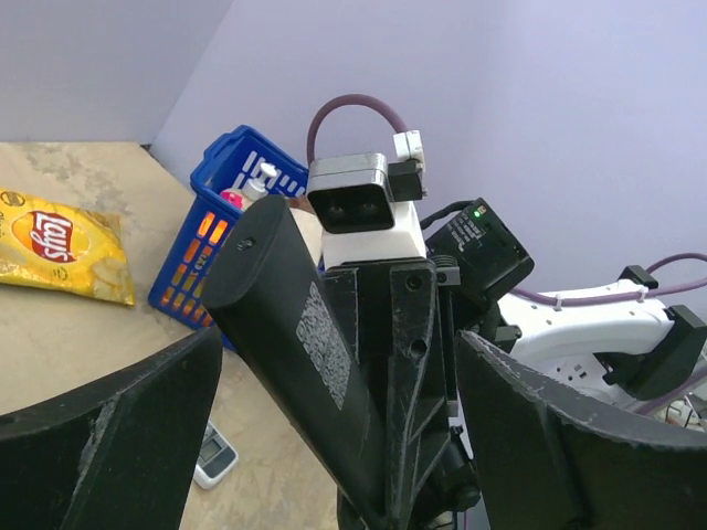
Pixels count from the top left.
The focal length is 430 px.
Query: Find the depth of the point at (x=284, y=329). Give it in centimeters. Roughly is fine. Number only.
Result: 11
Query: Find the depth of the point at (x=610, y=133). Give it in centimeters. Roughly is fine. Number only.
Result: 68
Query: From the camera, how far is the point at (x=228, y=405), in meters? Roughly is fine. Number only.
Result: 0.55
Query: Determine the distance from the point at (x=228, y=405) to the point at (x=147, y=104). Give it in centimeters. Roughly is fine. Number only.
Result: 59
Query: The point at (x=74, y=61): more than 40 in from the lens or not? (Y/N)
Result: N
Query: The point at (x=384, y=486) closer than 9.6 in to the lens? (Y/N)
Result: Y
